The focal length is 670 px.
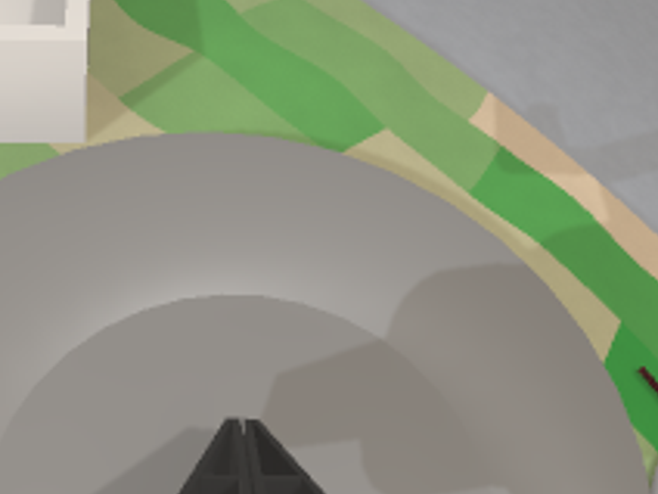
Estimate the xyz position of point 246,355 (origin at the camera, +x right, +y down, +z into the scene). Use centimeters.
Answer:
(-2.0, 2.7, 16.1)

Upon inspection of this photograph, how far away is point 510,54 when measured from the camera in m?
1.775

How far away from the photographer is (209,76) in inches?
8.54

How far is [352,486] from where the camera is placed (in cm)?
15.1

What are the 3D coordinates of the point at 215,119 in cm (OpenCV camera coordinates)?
(-3.5, -4.0, 20.7)

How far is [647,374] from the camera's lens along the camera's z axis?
20.0 centimetres

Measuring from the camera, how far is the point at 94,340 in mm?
151

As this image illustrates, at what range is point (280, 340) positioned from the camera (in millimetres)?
166

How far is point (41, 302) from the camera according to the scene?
5.76 inches

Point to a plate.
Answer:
(100, 399)

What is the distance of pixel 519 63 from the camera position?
69.40 inches
